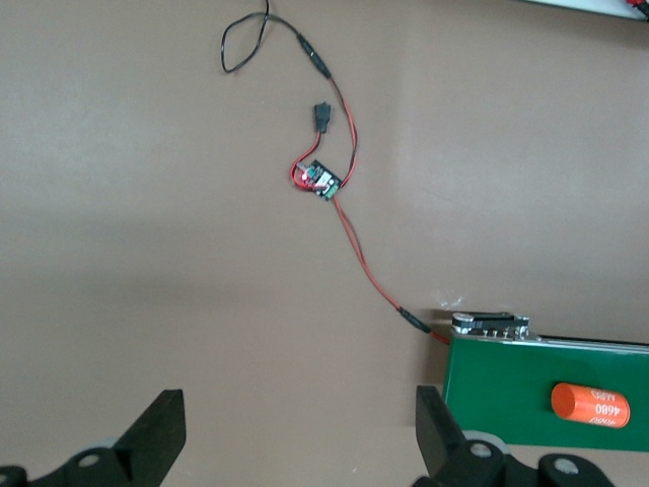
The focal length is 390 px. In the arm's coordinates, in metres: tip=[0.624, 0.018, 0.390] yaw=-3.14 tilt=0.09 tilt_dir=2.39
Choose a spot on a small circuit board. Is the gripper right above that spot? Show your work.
Small circuit board: pixel (319, 180)
Spot straight below the gripper: (302, 250)
Offset right in the image ≈ 0.026 m
Offset up in the image ≈ 0.098 m
Image right, in the arm's axes = (cos(yaw), sin(yaw)) = (cos(-3.14), sin(-3.14)) = (-1.000, -0.002)
Image up, in the arm's axes = (-sin(yaw), cos(yaw)) = (0.002, -1.000)
Move = offset right × image right + offset up × image up = 0.026 × (-1.000, -0.002) + 0.098 × (0.002, -1.000) = (-0.026, -0.098) m
Target = tip + move = (0.624, 0.018) + (-0.026, -0.098) = (0.598, -0.080) m
Distance to move = √((-0.026)² + (-0.098)²) = 0.101 m
Lined up (within 0.02 m)? 0.101 ≥ 0.02, so no
